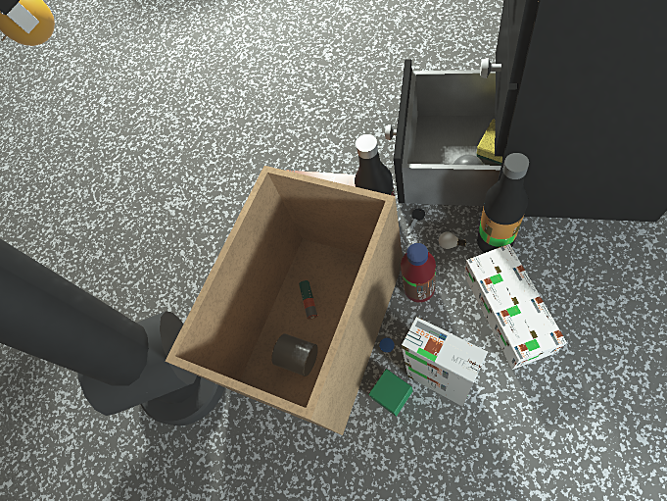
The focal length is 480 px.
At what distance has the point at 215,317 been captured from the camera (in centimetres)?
66.7

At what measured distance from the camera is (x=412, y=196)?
0.85 metres

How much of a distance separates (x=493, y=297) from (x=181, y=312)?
537 mm

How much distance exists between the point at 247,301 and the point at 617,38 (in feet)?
1.90

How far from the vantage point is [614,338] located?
28.39 inches

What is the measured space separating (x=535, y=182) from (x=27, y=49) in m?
1.32

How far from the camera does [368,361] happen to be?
77.4cm

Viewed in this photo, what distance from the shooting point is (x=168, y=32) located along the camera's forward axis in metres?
1.21

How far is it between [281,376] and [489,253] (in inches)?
15.21

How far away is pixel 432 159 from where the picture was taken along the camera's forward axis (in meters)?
0.90

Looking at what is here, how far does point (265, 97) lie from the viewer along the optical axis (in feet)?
3.47

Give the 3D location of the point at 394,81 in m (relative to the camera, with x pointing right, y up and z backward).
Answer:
(0.129, 0.357, -1.012)

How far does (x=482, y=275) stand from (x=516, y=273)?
0.165 feet

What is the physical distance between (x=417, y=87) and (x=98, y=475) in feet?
2.79

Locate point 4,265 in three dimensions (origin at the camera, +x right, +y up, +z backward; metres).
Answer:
(-0.290, -0.013, -0.427)

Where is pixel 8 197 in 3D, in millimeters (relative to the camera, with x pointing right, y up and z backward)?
(-717, 117, -1068)

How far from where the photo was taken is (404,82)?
0.81m

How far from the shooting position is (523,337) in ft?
2.24
